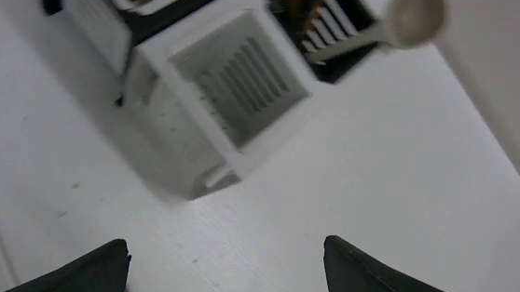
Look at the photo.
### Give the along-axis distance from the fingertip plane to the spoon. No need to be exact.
About 21 centimeters.

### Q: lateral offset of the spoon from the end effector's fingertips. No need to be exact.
Right 14 centimeters.

